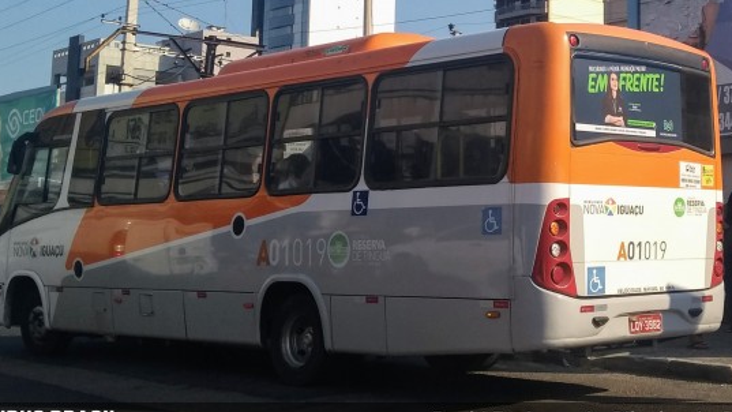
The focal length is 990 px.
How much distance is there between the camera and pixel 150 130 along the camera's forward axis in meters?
11.2

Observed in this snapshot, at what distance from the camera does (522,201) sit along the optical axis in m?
7.67

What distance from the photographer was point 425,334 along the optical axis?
8242mm

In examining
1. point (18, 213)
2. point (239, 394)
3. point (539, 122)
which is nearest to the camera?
point (539, 122)

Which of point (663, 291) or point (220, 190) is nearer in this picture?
point (663, 291)

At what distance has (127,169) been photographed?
11.4 metres

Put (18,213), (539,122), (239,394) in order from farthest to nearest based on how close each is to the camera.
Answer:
1. (18,213)
2. (239,394)
3. (539,122)

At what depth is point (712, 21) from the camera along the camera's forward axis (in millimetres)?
14786

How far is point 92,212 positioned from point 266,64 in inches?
113

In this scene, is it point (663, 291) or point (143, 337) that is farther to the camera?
point (143, 337)

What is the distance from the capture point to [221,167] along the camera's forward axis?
1030cm

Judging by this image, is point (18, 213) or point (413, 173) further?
point (18, 213)

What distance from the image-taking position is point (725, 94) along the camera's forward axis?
14419 millimetres

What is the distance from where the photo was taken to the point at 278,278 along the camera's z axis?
9522 mm

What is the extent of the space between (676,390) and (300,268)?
3702mm

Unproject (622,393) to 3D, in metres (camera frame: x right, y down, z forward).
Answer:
(2.36, 1.73, 9.21)

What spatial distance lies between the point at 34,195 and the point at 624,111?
25.4 feet

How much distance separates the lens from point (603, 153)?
26.1 ft

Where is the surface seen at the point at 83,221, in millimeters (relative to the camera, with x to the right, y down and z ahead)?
(-3370, 187, 11820)

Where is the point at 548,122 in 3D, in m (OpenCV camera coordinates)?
(1.41, -0.65, 7.68)

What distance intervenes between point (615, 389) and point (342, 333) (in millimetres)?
2682

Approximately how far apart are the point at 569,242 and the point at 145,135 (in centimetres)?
554

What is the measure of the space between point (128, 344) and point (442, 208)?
280 inches
